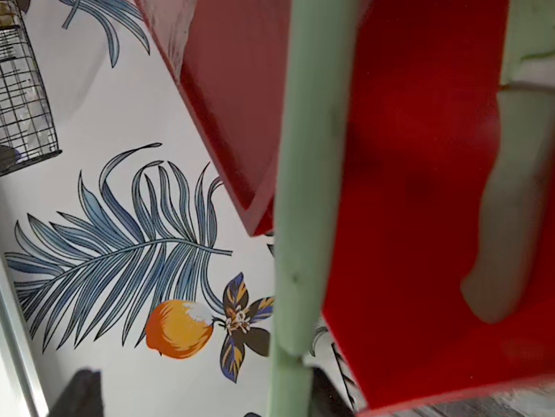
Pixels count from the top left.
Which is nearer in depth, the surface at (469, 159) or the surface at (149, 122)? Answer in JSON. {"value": "surface at (469, 159)"}
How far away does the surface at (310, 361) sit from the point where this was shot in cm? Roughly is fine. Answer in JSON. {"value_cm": 9}
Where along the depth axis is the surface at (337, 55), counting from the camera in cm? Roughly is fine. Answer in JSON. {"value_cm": 7}
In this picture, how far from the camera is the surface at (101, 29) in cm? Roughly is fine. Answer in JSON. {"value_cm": 56}
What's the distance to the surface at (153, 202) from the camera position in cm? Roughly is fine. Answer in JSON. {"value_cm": 60}
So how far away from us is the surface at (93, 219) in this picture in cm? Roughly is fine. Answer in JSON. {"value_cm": 57}
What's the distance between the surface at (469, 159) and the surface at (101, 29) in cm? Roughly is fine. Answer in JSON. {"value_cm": 51}
